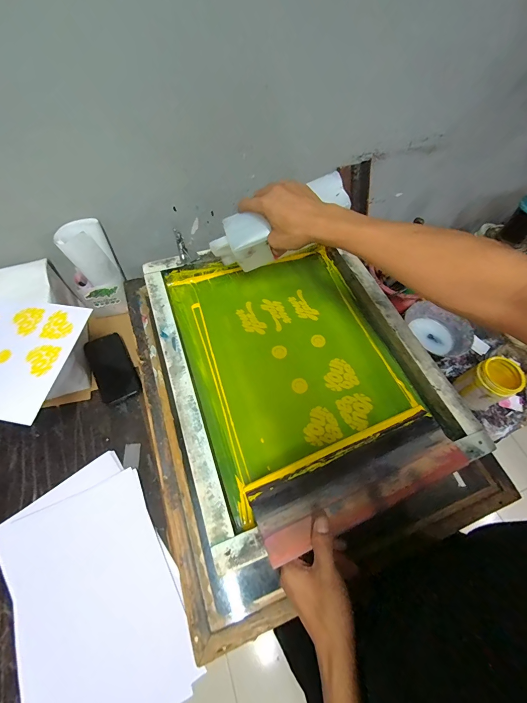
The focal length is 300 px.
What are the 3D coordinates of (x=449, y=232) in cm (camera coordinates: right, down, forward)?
(19.7, -12.6, 32.0)

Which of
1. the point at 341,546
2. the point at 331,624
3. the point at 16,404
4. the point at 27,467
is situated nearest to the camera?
the point at 331,624

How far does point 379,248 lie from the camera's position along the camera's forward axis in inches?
13.89

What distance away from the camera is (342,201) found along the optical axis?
44.9 cm

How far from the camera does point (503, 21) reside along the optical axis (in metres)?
0.649

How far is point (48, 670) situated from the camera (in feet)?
1.446

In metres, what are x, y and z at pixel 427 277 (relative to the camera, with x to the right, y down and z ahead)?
(0.180, -0.081, 0.333)

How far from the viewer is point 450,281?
1.048ft

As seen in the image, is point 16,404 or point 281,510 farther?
point 16,404

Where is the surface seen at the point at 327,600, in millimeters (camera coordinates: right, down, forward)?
(66, 255, 310)

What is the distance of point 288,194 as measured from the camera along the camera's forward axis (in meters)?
0.404

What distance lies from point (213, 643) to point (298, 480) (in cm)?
21.2

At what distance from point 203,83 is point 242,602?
0.837 metres

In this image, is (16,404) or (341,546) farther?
(16,404)

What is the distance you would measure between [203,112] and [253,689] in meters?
1.616

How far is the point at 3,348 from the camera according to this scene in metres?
0.523

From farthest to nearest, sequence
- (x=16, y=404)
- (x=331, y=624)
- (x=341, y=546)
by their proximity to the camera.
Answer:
(x=16, y=404) → (x=341, y=546) → (x=331, y=624)

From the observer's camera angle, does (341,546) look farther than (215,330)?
No

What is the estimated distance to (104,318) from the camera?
73.6 cm

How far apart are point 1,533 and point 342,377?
63.4cm

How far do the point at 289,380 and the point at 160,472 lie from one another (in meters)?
0.240

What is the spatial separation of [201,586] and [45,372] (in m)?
0.399

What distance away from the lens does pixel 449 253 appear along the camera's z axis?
1.012 feet
